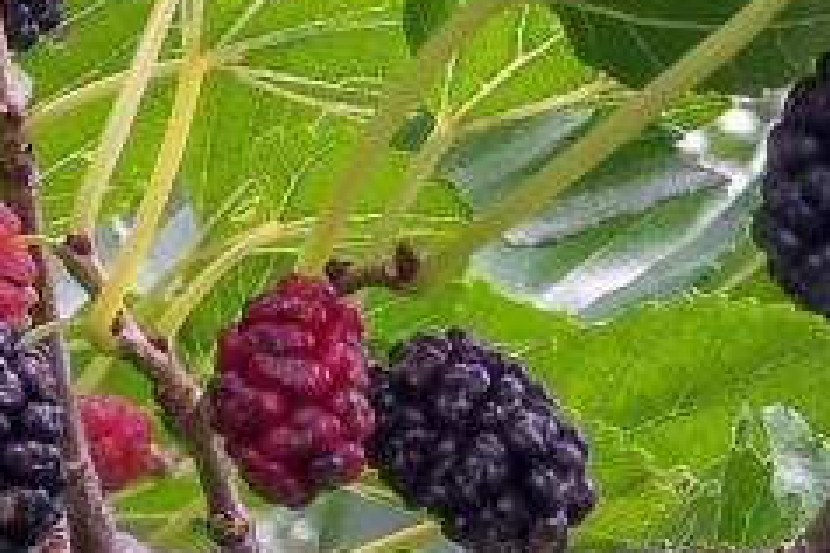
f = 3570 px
1. Looking at this photo, what's the depth of the unripe red mulberry at (295, 390)? Give it in millimetres. Roughly is fine.
324 millimeters
2. Looking at this photo, what's the depth of the point at (29, 470)? Give it in millimetres. Roughly is fine.
327 millimeters
3. Looking at this photo, what's the depth of the berry stem at (8, 138)? Give it in millimetres. Roughly is fine.
349 millimeters
4. Looking at this photo, what's the depth of the point at (625, 43)? Give it in millimetres. Roughly is fine.
330 millimeters
5. Looking at this photo, what's the depth of the point at (782, 40)? Give it in millimetres. Roughly is fine.
321 millimeters
6. Looking at this photo, what's the depth of the point at (288, 180)? Give it in millimetres. Roughly is fine.
381 millimeters
7. Using depth, how far is the unripe red mulberry at (295, 390) from the berry stem at (8, 138)? Give it in millimetres. Roughly is fine.
46 millimeters
